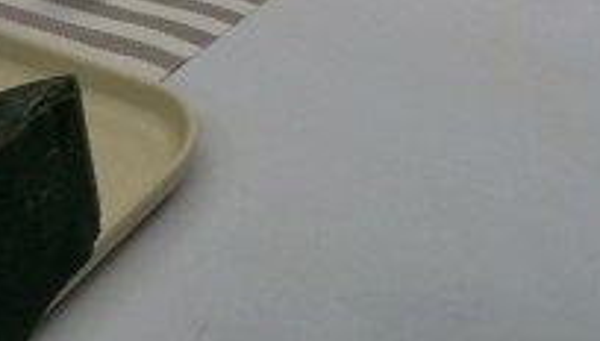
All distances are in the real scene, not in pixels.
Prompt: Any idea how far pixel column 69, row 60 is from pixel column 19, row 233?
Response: Best guess: 190 mm.

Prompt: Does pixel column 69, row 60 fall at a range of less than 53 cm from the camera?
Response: Yes.

